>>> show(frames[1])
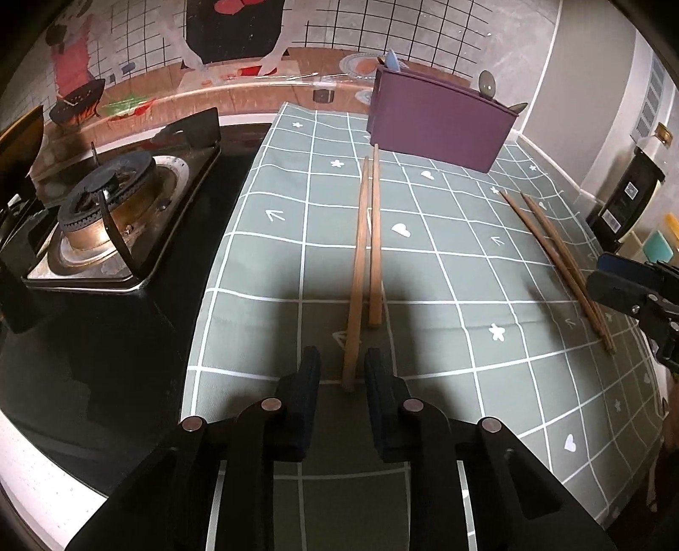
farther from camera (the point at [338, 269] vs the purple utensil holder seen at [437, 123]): The purple utensil holder seen at [437, 123]
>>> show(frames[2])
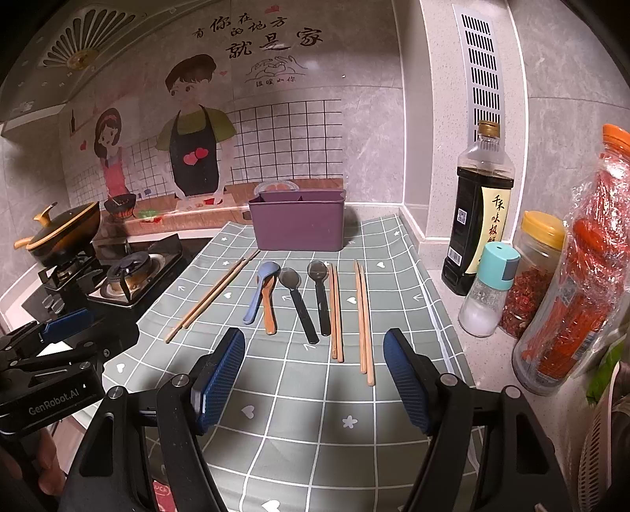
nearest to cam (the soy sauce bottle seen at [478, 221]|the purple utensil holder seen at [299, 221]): The soy sauce bottle
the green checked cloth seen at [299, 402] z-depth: 21.4 cm
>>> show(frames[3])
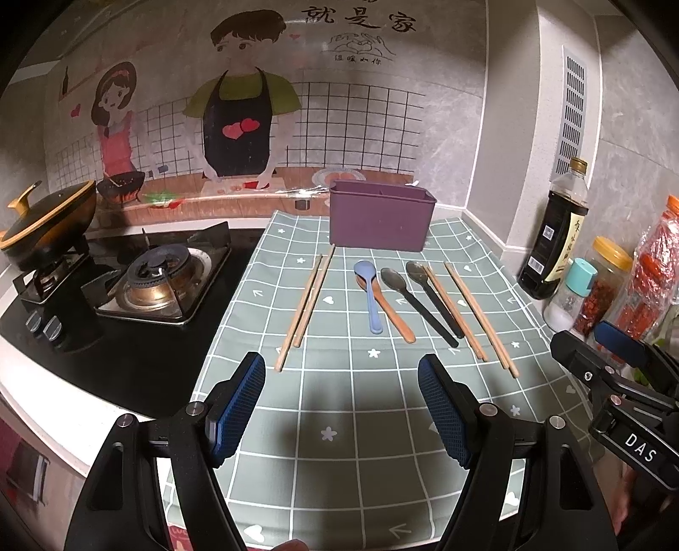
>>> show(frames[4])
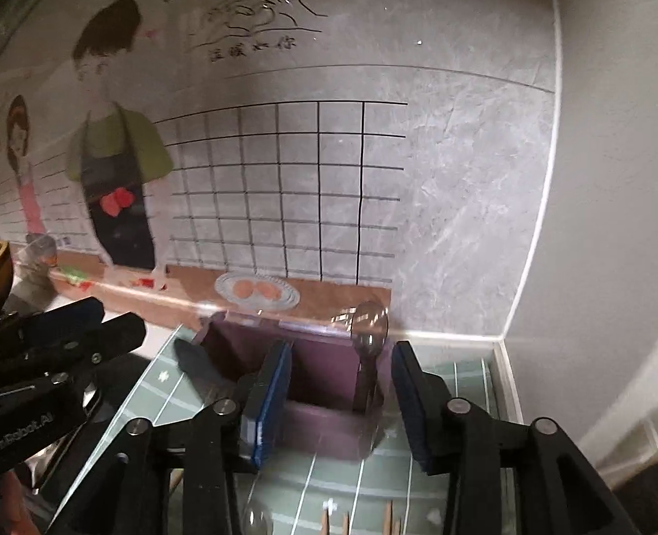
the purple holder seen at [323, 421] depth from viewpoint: 21.9 cm
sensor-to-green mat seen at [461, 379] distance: 31.8 cm
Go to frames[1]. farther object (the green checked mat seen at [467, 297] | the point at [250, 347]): The green checked mat seen at [467, 297]
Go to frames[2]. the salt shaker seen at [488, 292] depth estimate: 23.1 cm
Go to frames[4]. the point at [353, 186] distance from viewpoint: 28.0 cm
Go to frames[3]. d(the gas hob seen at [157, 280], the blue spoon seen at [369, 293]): 30.4 cm
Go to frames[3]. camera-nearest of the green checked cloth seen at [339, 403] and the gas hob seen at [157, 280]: The green checked cloth
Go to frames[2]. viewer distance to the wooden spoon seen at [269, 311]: 32.7 cm
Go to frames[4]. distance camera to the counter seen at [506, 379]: 27.7 cm
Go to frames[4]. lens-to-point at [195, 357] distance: 25.7 cm
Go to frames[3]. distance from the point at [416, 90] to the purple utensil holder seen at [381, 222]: 31.1 cm
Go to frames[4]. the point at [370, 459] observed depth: 26.4 cm
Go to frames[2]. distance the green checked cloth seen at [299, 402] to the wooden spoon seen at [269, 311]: 14.3 cm
